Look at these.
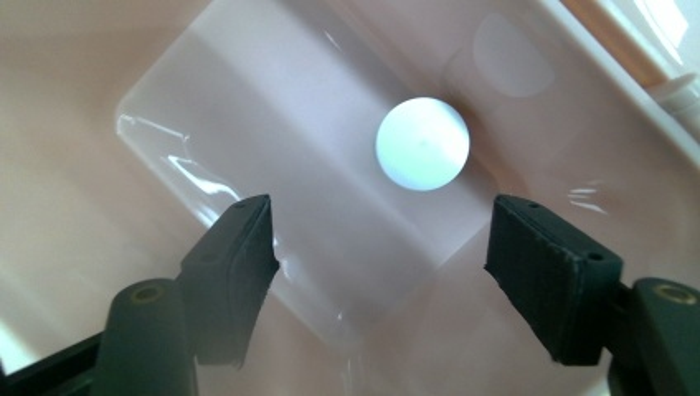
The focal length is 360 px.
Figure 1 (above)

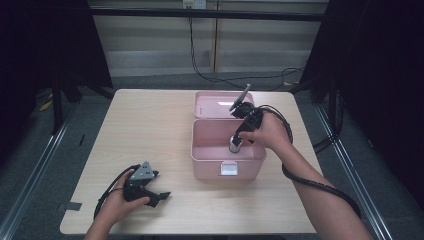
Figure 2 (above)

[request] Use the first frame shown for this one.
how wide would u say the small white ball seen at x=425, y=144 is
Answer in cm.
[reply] 4.0
